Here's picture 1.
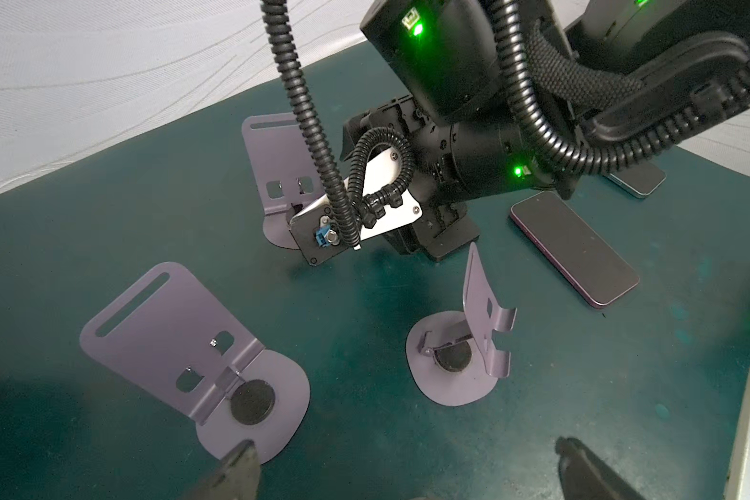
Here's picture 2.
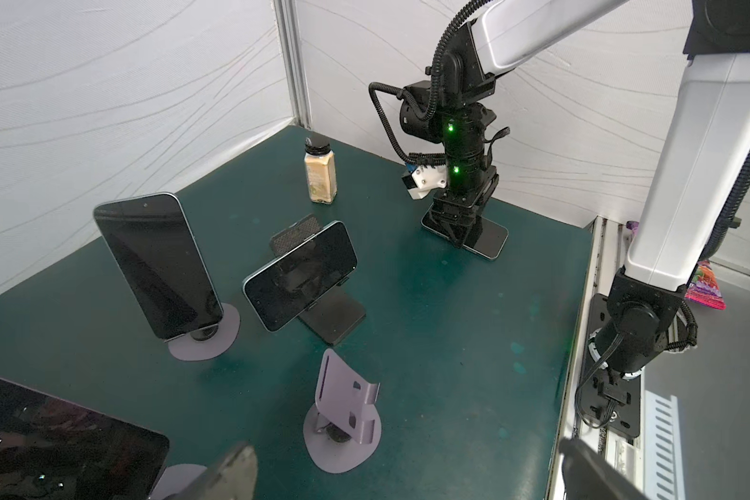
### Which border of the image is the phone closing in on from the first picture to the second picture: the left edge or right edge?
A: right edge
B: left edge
B

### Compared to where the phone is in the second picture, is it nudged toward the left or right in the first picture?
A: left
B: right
B

